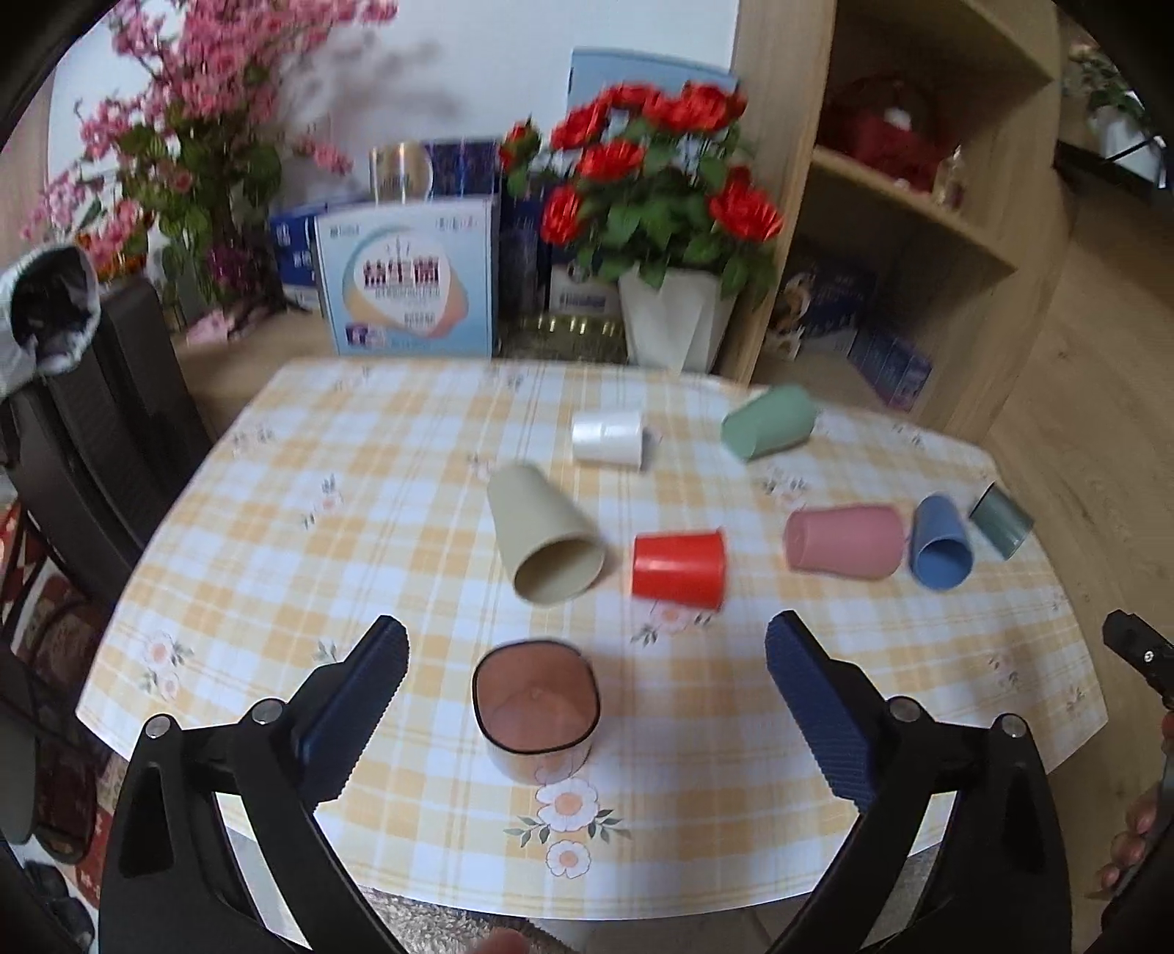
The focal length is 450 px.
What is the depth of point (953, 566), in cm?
36.8
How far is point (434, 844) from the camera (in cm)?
20.2
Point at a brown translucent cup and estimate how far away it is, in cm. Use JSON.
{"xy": [536, 693], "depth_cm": 20.6}
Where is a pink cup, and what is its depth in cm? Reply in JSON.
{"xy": [845, 541], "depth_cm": 34.6}
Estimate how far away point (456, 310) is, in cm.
61.1
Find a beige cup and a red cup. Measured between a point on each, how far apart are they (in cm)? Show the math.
Beige cup: at (532, 544), depth: about 29.9 cm
Red cup: at (674, 568), depth: about 31.5 cm
Offset in the image plane: about 10.1 cm
Depth offset = 31.5 - 29.9 = 1.6 cm
Total distance = sqrt(offset in the image plane^2 + depth offset^2) = sqrt(10.1^2 + 1.6^2) = 10.2 cm
